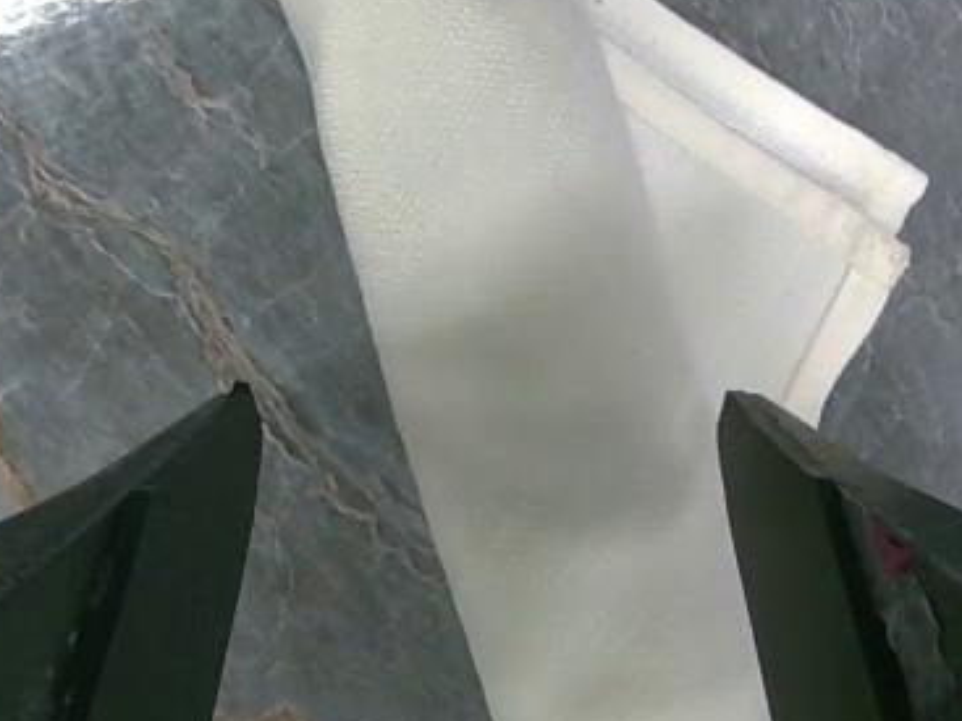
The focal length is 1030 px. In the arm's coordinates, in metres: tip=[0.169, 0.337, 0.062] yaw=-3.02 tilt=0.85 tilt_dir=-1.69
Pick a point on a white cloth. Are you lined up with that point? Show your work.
White cloth: pixel (585, 263)
Going straight down, the gripper lands at: (451, 396)
Gap right in the image ≈ 0.022 m
Gap up in the image ≈ 0.023 m
Image right, in the arm's axes = (cos(yaw), sin(yaw)) = (cos(-3.02), sin(-3.02)) = (-0.993, -0.121)
Image up, in the arm's axes = (-sin(yaw), cos(yaw)) = (0.121, -0.993)
Move = gap right * image right + gap up * image up = 0.022 * (-0.993, -0.121) + 0.023 * (0.121, -0.993) = (-0.019, -0.026) m
Target = tip + move = (0.169, 0.337) + (-0.019, -0.026) = (0.150, 0.311) m
Length of the move = sqrt((-0.019)^2 + (-0.026)^2) = 0.032 m
Lined up (within 0.02 m)? 0.032 >= 0.02, so no
